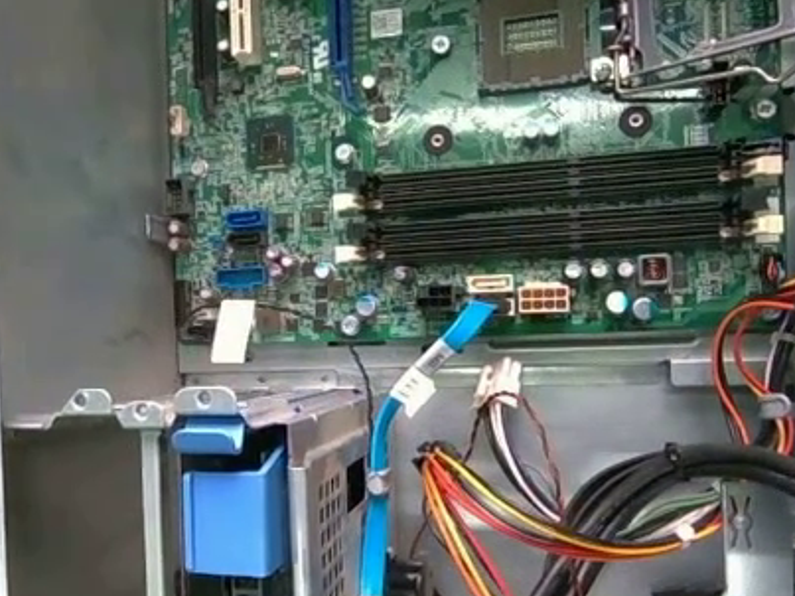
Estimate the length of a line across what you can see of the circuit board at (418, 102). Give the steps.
Physical size ≈ 24.3 cm
Edges: (172, 106), (786, 98)
Apparent size = sqrt((786 - 172)^2 + (106 - 98)^2) = 614 px
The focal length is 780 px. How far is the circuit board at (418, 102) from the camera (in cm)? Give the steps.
Distance from the camera = focal length * physical size / apparent size = 780 * 24.3 / 614 = 30.9 cm
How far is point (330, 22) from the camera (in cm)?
32.3
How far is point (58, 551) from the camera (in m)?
0.267
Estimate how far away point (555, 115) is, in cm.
30.4
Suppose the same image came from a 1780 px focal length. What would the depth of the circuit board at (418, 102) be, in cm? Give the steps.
Distance from the camera = focal length * physical size / apparent size = 1780 * 24.3 / 614 = 70.4 cm
